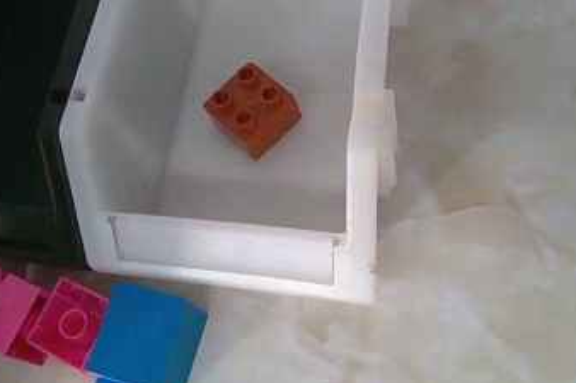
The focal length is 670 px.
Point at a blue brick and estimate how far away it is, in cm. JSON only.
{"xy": [150, 332], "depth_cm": 26.6}
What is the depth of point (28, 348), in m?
0.293
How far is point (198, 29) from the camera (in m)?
0.355
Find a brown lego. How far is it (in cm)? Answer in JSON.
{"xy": [253, 106], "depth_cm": 30.8}
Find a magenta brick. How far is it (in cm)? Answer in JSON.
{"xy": [67, 324], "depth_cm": 28.9}
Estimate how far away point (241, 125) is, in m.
0.304
